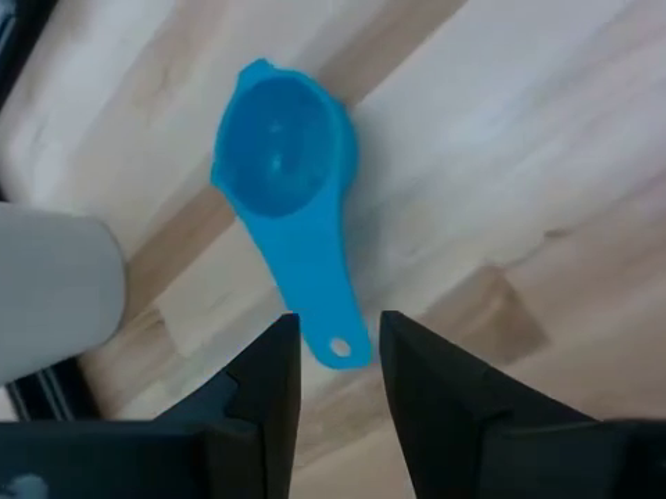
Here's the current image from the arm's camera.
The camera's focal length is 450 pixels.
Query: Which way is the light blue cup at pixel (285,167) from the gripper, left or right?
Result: left
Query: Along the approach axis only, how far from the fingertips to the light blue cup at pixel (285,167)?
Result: 133 millimetres
